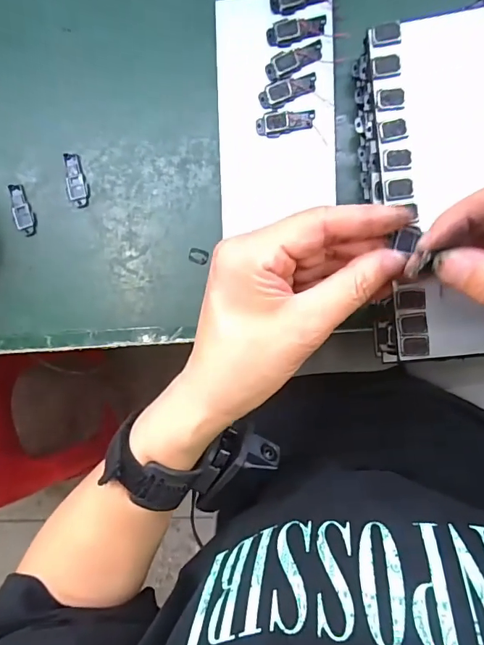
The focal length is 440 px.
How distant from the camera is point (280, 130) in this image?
0.307 m

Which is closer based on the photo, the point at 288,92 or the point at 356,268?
the point at 356,268

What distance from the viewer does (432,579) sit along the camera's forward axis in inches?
8.12

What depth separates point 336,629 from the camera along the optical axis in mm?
191

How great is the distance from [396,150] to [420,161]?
0.016m

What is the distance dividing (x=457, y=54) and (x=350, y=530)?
279 mm

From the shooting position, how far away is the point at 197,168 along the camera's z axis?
0.326 meters

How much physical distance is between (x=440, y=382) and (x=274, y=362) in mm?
299

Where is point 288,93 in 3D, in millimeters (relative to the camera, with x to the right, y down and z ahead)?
(32, -157, 305)

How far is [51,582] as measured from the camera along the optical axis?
27.7cm

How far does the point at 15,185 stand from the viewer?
1.122ft

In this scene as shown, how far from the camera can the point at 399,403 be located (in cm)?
41.5

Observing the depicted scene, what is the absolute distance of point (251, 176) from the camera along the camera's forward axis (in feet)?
1.038

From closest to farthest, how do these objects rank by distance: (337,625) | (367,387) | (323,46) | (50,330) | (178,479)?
(337,625), (178,479), (323,46), (50,330), (367,387)

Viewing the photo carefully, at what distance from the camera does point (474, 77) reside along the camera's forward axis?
0.862ft

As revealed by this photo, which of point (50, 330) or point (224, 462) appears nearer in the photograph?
point (224, 462)

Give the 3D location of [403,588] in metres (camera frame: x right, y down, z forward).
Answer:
(0.074, 0.122, 0.204)

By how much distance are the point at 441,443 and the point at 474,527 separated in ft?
0.497

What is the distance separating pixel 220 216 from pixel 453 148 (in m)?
0.155

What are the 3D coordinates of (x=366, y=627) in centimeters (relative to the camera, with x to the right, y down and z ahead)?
(5.4, 13.2, 19.1)

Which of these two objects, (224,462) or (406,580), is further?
(224,462)

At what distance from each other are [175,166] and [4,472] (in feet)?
2.152

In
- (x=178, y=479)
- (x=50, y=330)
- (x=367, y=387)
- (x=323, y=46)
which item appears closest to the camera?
(x=178, y=479)
